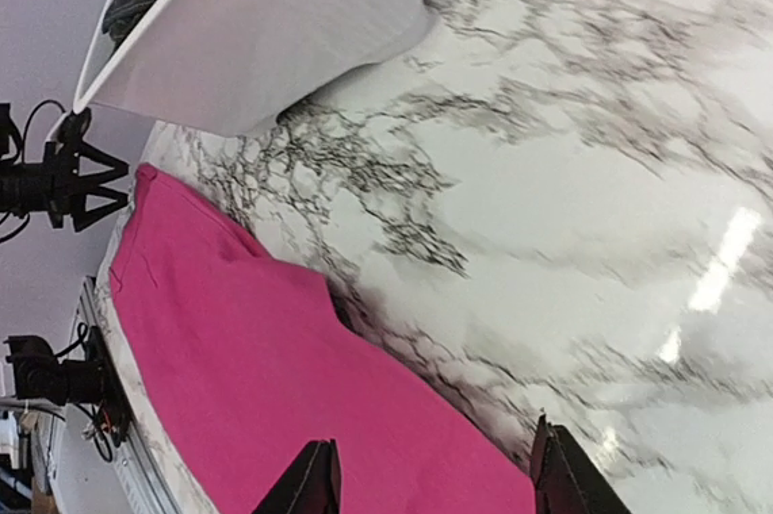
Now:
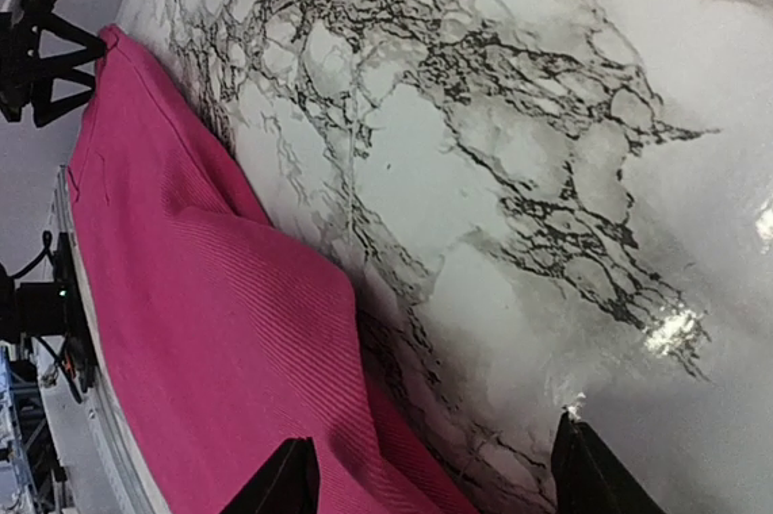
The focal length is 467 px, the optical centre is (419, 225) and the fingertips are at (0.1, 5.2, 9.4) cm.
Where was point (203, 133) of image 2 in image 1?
[235, 225]
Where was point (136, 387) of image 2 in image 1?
[183, 399]
